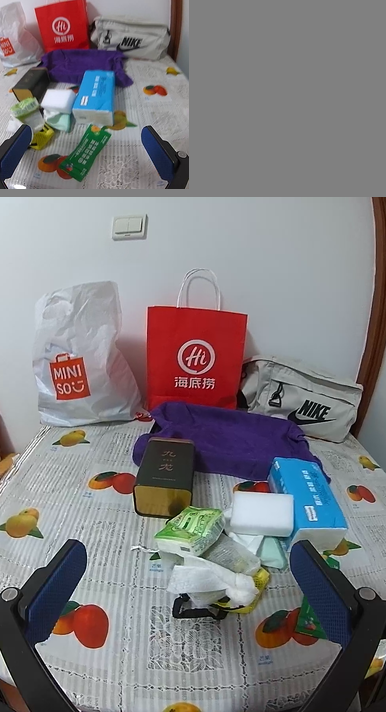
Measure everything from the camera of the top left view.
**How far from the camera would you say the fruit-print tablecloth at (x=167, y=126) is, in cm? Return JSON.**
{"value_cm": 26.4}

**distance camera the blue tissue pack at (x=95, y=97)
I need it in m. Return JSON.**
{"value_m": 0.293}

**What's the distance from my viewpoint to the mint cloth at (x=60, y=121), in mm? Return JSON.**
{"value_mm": 304}

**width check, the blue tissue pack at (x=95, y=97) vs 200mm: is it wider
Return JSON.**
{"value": false}

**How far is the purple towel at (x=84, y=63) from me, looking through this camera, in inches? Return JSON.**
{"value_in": 21.1}

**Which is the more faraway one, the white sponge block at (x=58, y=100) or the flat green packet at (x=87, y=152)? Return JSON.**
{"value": "white sponge block"}

